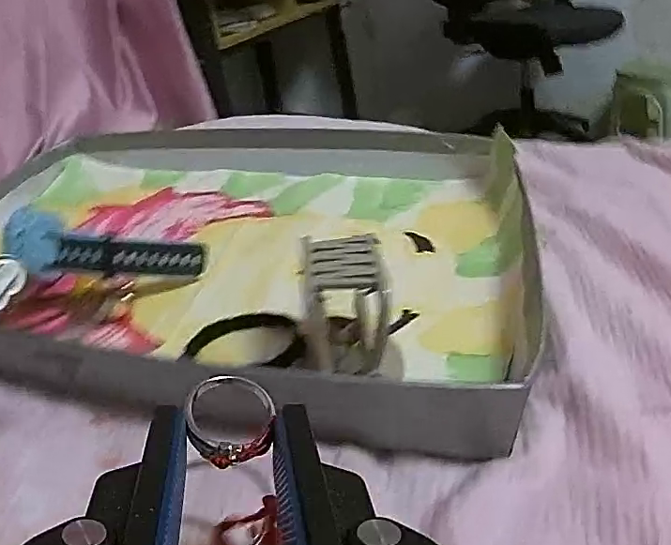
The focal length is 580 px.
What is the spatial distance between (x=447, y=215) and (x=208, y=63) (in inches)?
30.53

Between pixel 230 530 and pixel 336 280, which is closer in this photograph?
pixel 230 530

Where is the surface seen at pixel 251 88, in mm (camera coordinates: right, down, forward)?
(-303, -698, 2095)

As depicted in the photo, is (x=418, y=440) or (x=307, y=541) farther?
(x=418, y=440)

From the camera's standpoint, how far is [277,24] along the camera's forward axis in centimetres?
130.0

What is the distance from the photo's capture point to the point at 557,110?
194.4 centimetres

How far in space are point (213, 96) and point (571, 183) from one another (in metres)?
0.778

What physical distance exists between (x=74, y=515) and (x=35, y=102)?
2.722 feet

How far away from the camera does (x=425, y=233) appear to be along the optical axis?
1.104 feet

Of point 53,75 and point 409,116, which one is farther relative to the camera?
point 409,116

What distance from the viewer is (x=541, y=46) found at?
1.430 meters

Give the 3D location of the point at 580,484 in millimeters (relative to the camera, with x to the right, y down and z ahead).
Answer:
(87, 71, 176)

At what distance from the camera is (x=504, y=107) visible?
2.004 metres

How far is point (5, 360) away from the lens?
225 millimetres

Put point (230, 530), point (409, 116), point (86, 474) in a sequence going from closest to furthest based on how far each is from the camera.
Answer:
point (230, 530) < point (86, 474) < point (409, 116)

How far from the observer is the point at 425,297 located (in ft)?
0.917

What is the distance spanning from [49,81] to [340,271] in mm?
852

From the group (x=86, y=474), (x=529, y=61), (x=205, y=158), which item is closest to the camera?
(x=86, y=474)

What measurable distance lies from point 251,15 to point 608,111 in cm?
133.8

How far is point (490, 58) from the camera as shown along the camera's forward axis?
193.4cm

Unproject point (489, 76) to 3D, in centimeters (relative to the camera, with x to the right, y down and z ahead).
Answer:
(58.0, -69.8, 196.5)

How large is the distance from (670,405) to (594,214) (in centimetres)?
17.5

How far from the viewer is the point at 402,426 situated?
0.633 ft
